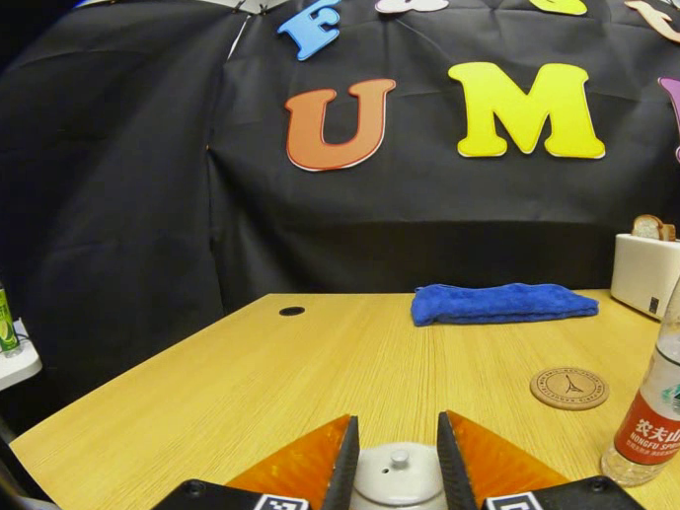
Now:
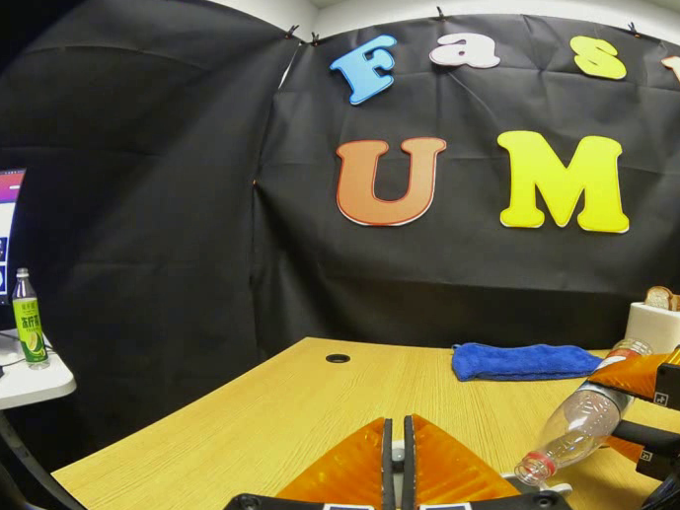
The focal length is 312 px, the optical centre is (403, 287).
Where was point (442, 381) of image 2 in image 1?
[396, 327]
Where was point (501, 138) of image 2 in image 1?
[453, 70]
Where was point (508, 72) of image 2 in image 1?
[458, 12]
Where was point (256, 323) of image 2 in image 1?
[220, 285]
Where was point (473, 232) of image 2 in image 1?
[430, 166]
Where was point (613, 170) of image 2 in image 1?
[580, 94]
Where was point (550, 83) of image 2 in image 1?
[503, 19]
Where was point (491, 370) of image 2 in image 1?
[453, 312]
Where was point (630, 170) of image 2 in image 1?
[600, 96]
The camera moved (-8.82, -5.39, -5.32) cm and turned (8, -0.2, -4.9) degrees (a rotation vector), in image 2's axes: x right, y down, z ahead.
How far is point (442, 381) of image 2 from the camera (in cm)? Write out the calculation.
Match in image 1: (396, 327)
Lens distortion: too large to triangulate
Depth by eye ≈ 54.5 cm
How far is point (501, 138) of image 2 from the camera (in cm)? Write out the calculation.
Match in image 1: (453, 70)
Lens distortion: too large to triangulate
Depth by eye ≈ 70.5 cm
